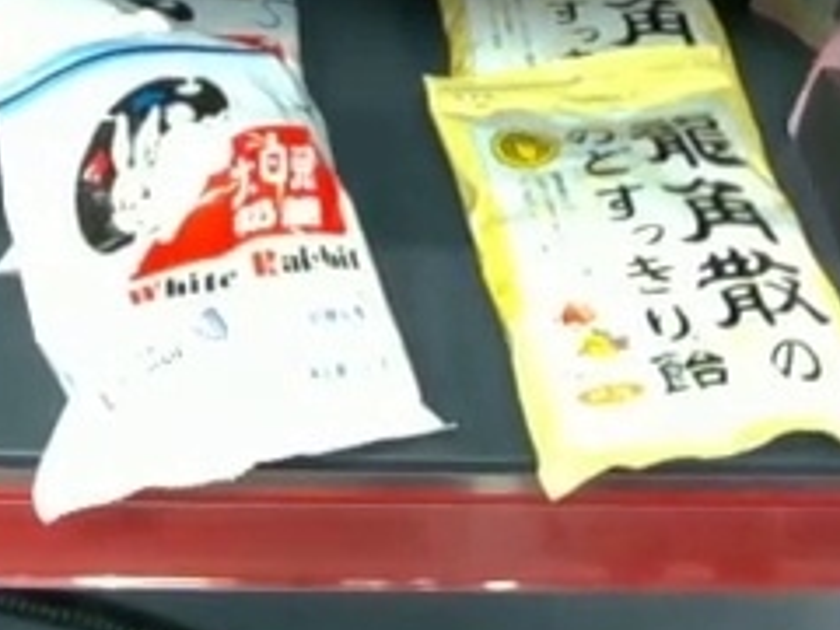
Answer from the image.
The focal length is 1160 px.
How wide is the white candy bag at (180, 204) where the fingers would close on it?
4.2 inches.
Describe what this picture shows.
A white bag labelled White Rabbit and a yellow-and-white bag with black Japanese writing lie side by side, with more bags partly visible behind them.
Find the depth of the white candy bag at (180, 204).
14.0 inches.
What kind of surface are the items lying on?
They are lying on a dark grey surface with a red strip along its front edge.
